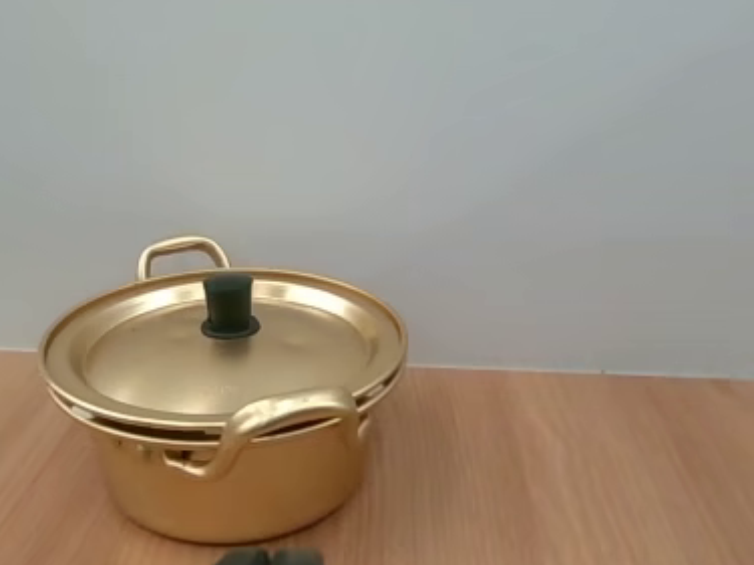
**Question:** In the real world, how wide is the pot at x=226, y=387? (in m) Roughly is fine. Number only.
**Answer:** 0.16

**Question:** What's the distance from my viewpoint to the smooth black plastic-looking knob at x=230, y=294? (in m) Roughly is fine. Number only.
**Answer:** 0.36

